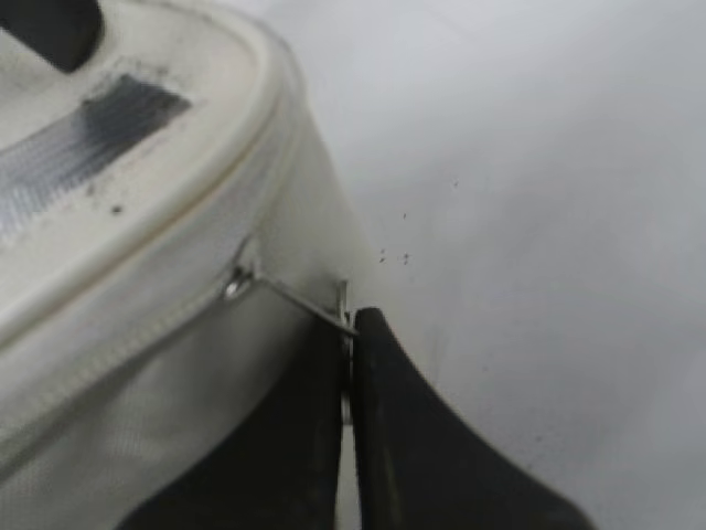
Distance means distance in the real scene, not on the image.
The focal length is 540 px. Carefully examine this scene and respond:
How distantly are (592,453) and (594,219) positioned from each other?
0.239ft

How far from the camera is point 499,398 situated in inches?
6.38

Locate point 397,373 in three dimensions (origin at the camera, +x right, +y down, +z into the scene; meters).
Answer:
(0.007, 0.021, 0.090)

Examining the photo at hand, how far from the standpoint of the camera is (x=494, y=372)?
166mm

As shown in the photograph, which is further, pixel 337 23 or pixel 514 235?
pixel 337 23

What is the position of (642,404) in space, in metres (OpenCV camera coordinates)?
(0.079, 0.044, 0.149)

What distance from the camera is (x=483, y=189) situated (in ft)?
0.647

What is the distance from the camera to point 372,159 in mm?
221

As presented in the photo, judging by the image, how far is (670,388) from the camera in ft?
0.490

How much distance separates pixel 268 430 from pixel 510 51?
19.5 cm

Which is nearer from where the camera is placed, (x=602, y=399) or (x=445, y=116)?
(x=602, y=399)

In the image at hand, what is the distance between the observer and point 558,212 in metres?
0.183

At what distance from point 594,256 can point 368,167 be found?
0.092m

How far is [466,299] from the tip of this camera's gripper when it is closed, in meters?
0.070

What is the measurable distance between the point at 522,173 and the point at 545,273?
40mm

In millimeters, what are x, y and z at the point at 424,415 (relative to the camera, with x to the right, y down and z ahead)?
(10, 25, 79)

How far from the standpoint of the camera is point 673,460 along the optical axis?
0.464ft

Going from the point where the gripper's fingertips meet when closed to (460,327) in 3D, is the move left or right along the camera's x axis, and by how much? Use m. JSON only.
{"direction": "right", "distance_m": 0.035}

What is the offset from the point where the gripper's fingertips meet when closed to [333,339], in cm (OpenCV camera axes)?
(-0.3, -0.7, -1.8)

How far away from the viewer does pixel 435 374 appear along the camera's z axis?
17.1cm

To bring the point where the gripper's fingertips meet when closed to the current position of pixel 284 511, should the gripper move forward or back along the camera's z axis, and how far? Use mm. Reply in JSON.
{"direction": "back", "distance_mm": 64}

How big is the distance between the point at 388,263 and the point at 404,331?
1.07 inches

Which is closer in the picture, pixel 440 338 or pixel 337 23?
pixel 440 338

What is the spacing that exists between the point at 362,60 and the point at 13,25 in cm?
16.9

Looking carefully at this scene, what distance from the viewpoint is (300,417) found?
7.8cm
